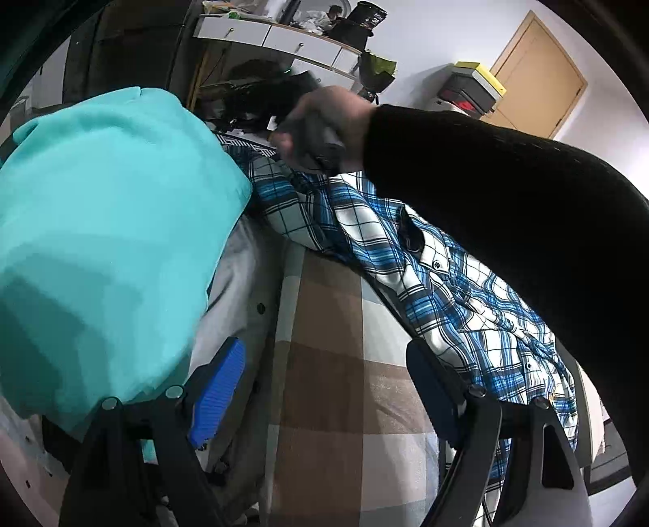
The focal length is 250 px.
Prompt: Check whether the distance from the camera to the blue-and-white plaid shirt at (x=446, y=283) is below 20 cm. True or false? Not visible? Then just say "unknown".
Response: false

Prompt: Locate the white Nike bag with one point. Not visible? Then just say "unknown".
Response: unknown

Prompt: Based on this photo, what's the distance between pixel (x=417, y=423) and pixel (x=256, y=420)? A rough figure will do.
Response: Best guess: 13 cm.

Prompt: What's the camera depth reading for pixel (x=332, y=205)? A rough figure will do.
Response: Roughly 24 cm from the viewpoint.

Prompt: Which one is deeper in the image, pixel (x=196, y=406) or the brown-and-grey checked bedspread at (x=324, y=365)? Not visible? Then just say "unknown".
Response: Looks like the brown-and-grey checked bedspread at (x=324, y=365).

